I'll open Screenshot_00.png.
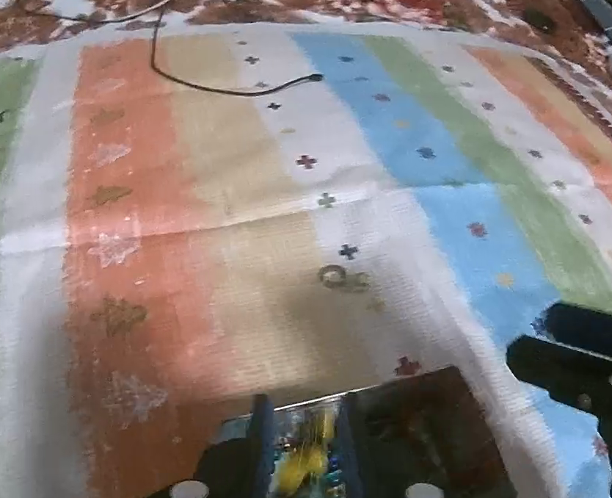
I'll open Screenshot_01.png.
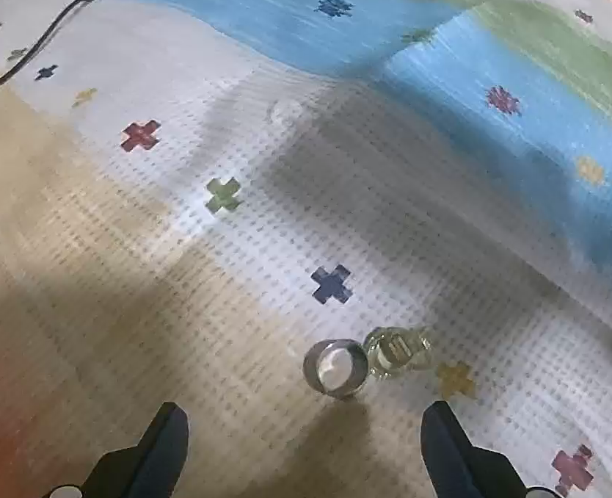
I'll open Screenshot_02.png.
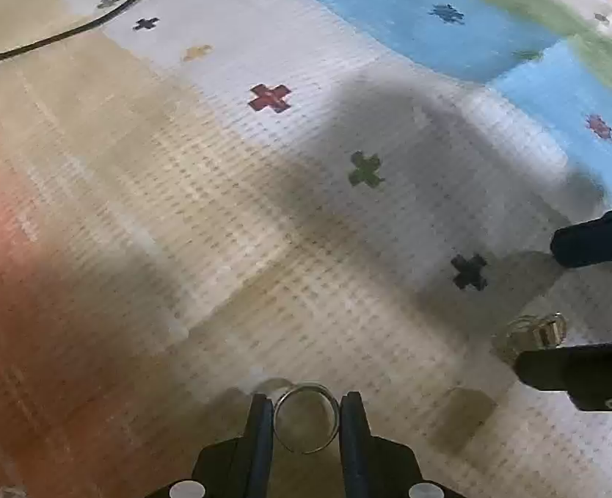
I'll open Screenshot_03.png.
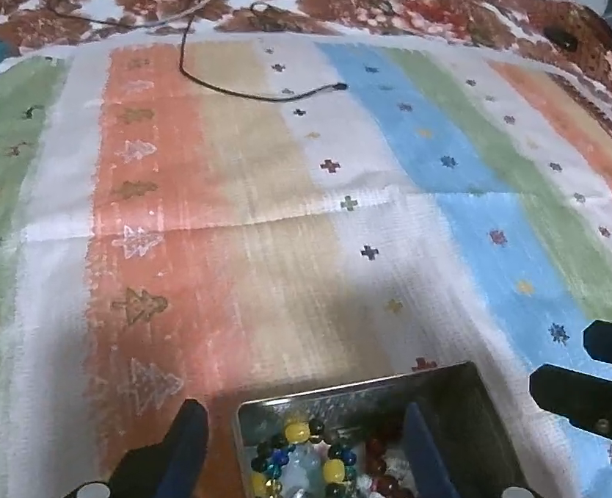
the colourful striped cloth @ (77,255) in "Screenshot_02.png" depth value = 0.153 m
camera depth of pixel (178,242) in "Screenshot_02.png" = 0.157 m
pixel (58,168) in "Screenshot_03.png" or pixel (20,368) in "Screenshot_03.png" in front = pixel (20,368) in "Screenshot_03.png"
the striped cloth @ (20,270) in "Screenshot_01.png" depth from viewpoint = 0.166 m
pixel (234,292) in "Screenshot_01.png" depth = 0.162 m
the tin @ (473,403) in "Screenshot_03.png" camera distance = 0.239 m
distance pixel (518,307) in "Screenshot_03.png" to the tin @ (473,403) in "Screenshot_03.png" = 0.157 m
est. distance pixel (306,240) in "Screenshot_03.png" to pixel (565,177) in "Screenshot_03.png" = 0.393 m
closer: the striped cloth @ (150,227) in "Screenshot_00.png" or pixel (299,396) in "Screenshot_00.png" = pixel (299,396) in "Screenshot_00.png"
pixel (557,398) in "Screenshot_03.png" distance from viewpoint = 0.137 m
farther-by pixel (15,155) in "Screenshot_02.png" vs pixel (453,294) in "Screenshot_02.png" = 0.026 m
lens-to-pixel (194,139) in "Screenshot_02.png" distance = 0.183 m
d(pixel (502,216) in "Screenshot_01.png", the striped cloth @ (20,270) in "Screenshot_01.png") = 0.206 m
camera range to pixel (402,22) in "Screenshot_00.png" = 0.797 m
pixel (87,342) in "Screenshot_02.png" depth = 0.137 m
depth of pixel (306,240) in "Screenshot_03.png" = 0.383 m
